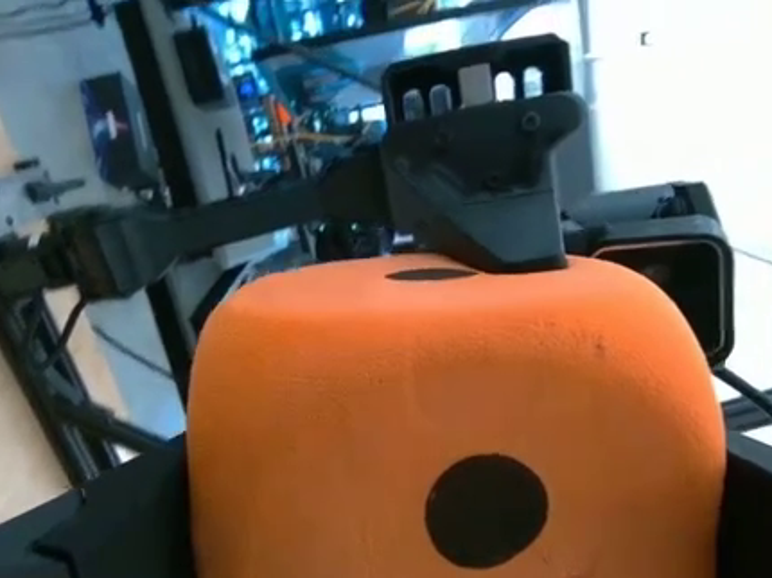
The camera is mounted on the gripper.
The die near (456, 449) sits 0.03 meters from the gripper's fingertips.
